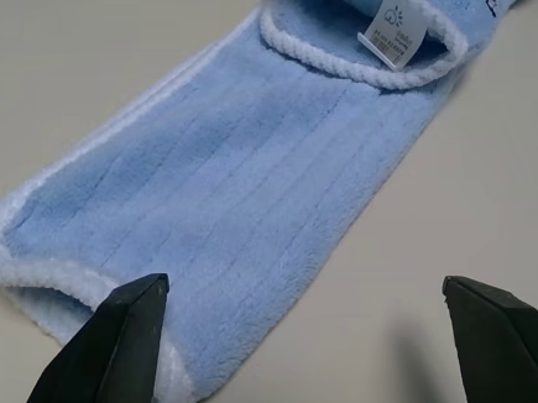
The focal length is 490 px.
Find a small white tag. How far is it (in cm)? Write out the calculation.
Position in the image: (395, 33)
Edge pixels: (379, 57), (409, 4)
Size in the image = √((409 - 379)² + (57 - 4)²) = 61 px
Physical size ≈ 1.9 cm
Depth = focal length × physical size / size in the image = 490 × 1.9 / 61 = 15.3 cm
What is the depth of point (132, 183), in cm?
13.6
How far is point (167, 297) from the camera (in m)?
0.122
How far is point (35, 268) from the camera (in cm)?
11.0
